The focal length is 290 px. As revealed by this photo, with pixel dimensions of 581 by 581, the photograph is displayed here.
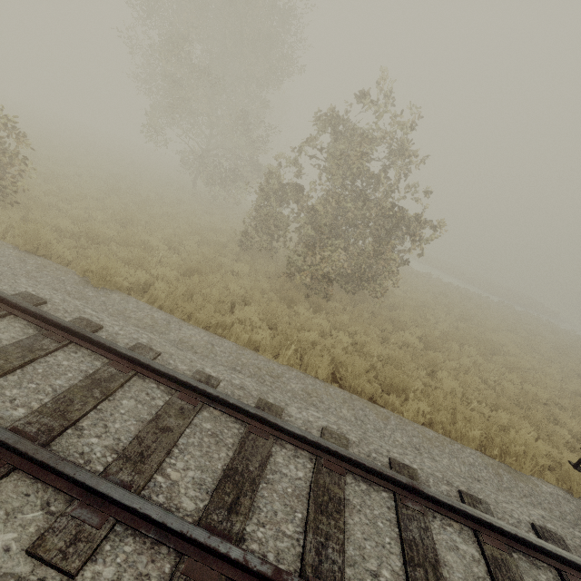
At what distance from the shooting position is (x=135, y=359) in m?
3.97

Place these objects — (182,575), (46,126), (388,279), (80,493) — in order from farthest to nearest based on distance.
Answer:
(46,126) > (388,279) > (80,493) > (182,575)

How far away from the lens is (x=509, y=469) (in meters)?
5.23

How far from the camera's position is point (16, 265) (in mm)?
5617

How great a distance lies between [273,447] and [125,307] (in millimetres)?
3911

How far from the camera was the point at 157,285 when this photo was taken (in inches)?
279

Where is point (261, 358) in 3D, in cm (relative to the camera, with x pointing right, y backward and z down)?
(-56, -573, 133)

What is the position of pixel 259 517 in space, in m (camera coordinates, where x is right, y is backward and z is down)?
(-0.31, -2.91, 2.28)

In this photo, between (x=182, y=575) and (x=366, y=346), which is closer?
(x=182, y=575)

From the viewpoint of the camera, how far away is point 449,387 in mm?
7449

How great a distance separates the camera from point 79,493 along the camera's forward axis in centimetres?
251

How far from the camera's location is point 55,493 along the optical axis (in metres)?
2.52

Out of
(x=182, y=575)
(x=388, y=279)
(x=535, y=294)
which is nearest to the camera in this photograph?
(x=182, y=575)

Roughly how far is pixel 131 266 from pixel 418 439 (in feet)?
25.8

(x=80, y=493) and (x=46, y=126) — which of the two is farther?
(x=46, y=126)

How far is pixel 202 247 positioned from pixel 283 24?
16.4m

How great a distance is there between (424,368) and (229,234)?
1019 cm

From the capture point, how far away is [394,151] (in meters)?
10.5

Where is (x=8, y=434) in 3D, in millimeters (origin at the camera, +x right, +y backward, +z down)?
(-2513, -2590, 1283)

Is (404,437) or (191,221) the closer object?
(404,437)

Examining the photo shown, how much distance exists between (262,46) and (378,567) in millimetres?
22429

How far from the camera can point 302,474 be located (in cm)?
352
